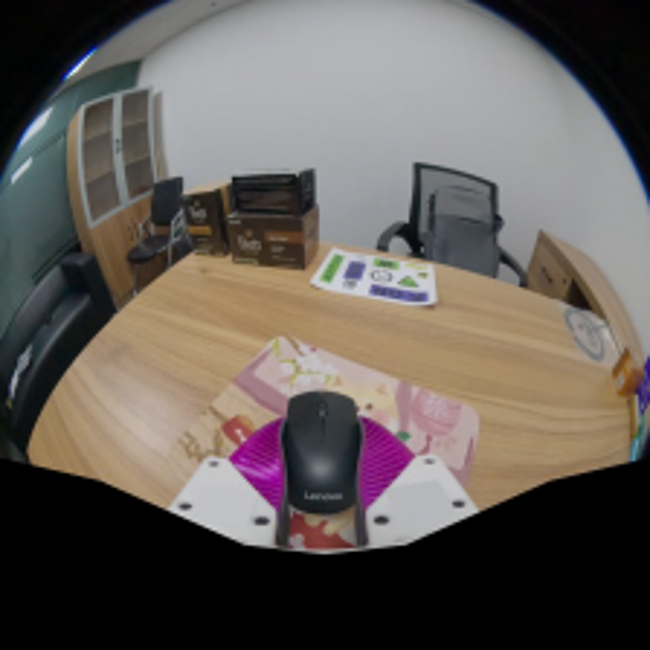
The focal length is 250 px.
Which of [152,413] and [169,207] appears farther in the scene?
[169,207]

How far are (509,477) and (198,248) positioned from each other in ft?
2.121

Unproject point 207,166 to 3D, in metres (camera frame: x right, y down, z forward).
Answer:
(-0.927, -1.234, 1.547)

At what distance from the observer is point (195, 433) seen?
0.692ft

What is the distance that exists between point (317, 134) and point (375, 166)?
1.365 feet

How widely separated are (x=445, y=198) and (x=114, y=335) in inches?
44.91

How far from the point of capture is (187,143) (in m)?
1.420

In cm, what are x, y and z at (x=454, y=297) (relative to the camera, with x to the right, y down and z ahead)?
(21.4, -4.4, 38.3)

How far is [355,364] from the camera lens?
0.285 metres

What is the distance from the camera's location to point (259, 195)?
371mm

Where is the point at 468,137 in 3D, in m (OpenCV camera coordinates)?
(0.818, -1.062, 0.955)

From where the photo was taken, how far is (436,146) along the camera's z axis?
1.075 m

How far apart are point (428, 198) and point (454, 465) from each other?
1.093 metres

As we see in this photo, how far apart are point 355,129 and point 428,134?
428 mm

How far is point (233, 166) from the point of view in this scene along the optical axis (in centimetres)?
151.2

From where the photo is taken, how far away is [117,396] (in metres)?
0.234

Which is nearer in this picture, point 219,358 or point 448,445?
point 448,445

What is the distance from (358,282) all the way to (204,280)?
276mm

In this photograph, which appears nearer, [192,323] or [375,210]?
[192,323]

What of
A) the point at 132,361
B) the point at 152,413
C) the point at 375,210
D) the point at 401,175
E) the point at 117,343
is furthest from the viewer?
the point at 375,210

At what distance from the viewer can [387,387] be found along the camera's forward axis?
260mm

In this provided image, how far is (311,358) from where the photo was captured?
0.291 meters

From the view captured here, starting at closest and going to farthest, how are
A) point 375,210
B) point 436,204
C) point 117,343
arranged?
point 117,343, point 436,204, point 375,210
